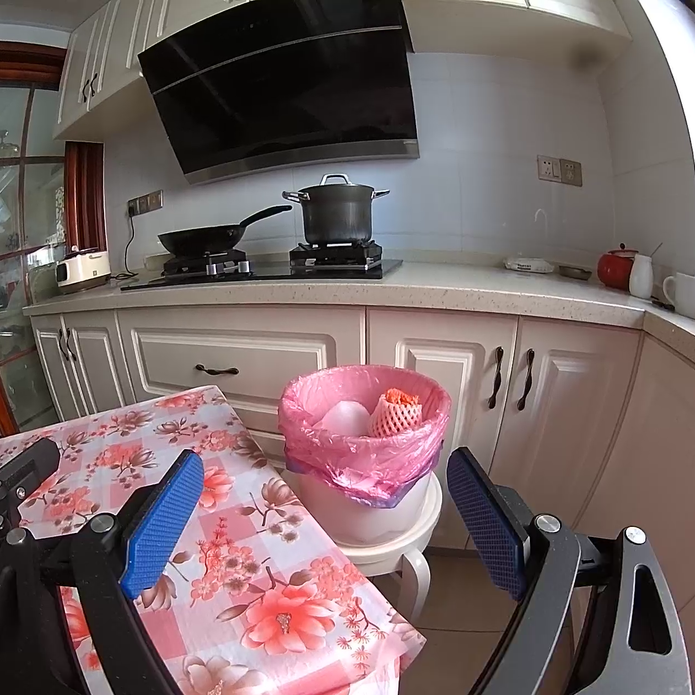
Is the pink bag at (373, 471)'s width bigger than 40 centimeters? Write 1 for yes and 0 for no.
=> 0
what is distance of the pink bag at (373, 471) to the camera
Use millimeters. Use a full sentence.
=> The estimated depth of the pink bag at (373, 471) from the camera is 393 millimeters.
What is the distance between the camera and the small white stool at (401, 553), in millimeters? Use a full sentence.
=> From where the picture was taken, the small white stool at (401, 553) is about 479 millimeters away.
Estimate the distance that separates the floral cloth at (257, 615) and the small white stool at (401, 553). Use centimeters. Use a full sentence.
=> As the crow flies, the floral cloth at (257, 615) to the small white stool at (401, 553) is 31.3 centimeters.
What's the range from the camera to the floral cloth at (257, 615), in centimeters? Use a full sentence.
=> In this image, the depth of the floral cloth at (257, 615) is roughly 23.9 centimeters.
